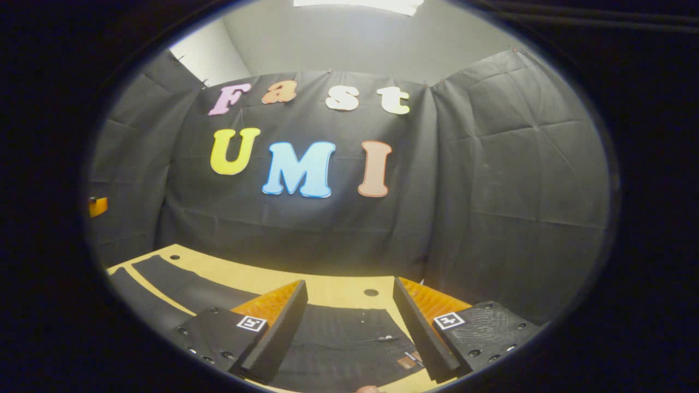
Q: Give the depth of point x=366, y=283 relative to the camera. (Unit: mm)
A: approximately 690 mm
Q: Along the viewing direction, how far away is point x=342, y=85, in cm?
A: approximately 81.4 cm
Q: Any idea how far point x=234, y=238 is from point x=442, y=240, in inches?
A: approximately 42.4 in
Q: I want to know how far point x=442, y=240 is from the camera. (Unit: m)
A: approximately 0.765 m
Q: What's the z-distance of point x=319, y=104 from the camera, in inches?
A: approximately 32.2 in
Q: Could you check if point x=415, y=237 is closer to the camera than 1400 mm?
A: yep
